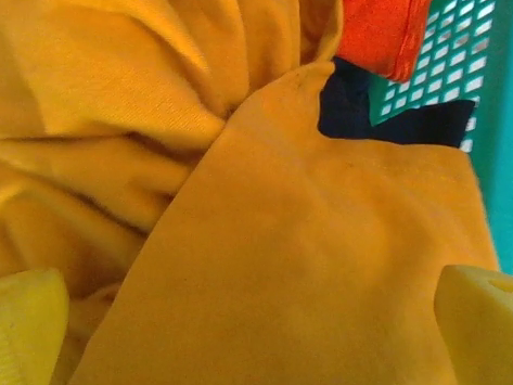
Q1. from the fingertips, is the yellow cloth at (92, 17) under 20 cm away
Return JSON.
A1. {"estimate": true}

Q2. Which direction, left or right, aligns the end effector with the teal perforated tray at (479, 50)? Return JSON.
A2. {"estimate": "right"}

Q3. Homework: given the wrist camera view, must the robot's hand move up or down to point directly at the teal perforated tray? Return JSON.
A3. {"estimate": "up"}

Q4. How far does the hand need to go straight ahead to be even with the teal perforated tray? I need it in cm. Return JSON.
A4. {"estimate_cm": 12.1}

